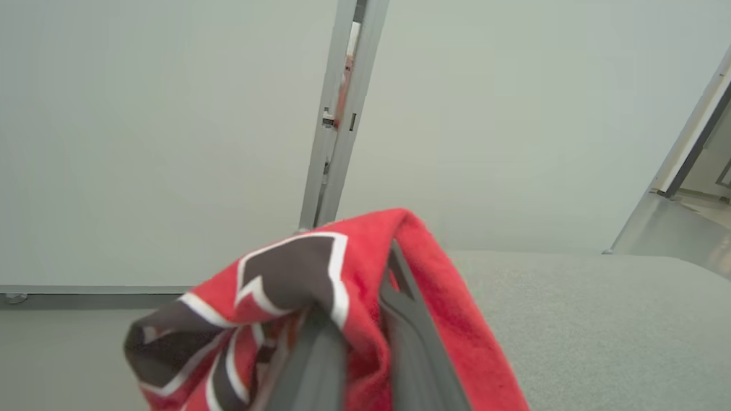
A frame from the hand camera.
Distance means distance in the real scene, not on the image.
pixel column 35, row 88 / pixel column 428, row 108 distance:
678 millimetres.
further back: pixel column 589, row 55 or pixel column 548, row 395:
Pixel column 589, row 55.
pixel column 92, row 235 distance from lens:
644 millimetres.
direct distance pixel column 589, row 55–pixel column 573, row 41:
59 millimetres.
